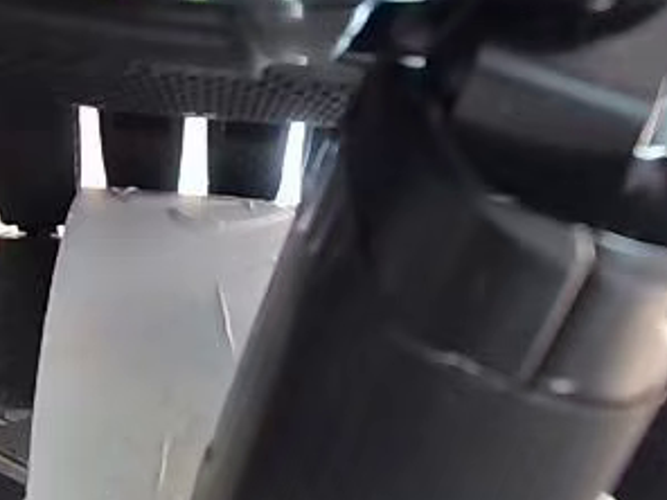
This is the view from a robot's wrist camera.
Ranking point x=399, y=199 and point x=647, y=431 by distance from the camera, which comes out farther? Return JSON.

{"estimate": "point x=647, y=431"}

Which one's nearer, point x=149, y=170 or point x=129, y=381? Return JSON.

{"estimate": "point x=129, y=381"}

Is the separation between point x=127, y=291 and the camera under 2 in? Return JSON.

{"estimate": false}

